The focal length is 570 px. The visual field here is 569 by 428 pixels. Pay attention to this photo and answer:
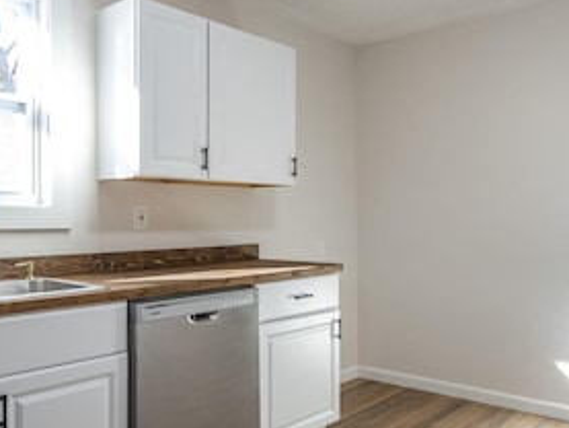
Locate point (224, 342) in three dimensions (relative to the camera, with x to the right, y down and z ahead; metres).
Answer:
(-0.23, 0.52, 2.32)

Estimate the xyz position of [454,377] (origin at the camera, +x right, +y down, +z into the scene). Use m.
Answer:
(1.10, 1.04, 3.61)

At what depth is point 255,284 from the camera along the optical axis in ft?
8.06

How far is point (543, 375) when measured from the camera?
3222mm

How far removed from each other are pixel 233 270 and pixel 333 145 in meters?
1.64

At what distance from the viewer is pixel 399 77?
388cm

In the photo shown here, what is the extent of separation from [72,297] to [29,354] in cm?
21

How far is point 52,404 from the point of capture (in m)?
1.85

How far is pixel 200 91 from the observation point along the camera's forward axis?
105 inches

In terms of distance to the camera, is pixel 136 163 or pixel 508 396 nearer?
pixel 136 163

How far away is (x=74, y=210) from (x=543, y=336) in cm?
260

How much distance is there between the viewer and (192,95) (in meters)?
2.63

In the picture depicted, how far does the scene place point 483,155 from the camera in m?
3.47

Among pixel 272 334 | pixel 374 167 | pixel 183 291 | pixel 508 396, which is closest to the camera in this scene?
pixel 183 291

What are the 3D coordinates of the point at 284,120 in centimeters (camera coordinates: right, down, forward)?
(1, -51, 308)

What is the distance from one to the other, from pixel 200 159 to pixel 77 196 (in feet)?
1.85

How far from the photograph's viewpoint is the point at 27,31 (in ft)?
8.12

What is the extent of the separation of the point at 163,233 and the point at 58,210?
0.57 metres

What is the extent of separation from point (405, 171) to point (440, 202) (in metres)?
0.34

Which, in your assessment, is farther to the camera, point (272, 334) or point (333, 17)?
point (333, 17)

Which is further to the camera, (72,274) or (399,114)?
(399,114)

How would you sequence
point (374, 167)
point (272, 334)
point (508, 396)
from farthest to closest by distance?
point (374, 167), point (508, 396), point (272, 334)

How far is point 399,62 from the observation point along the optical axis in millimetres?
3875
